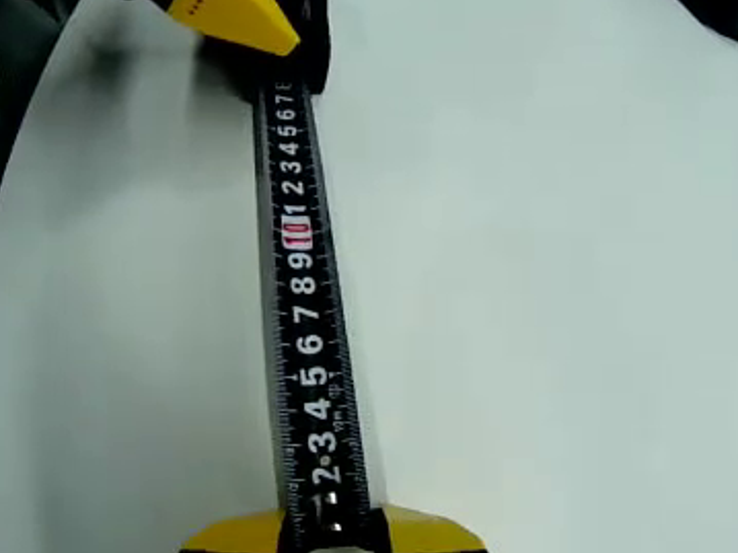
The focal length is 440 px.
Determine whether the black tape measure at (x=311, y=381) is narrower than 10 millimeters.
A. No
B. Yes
A
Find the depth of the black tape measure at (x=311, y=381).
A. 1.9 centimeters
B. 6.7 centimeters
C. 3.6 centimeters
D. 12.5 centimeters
D
